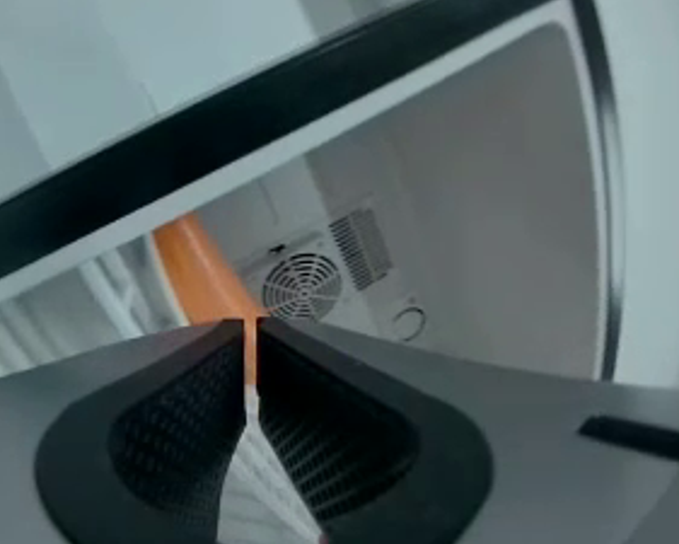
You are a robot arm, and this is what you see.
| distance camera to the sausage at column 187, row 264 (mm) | 204 |
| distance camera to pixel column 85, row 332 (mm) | 314 |
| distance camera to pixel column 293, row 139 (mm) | 105 |
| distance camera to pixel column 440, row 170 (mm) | 280 |
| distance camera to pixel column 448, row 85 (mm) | 210 |
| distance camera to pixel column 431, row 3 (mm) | 102 |
